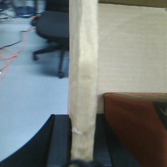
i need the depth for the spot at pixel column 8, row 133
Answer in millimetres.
The camera is 1105 mm from the spot at pixel column 8, row 133.
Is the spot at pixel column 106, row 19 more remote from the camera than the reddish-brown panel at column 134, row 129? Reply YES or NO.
YES
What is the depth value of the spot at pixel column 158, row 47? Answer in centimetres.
That's 29.2 cm.
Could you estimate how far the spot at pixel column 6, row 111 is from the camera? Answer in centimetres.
About 115.6 cm from the camera.
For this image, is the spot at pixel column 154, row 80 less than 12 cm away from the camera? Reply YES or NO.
NO
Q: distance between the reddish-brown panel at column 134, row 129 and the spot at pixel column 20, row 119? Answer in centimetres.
It's about 112.7 cm.
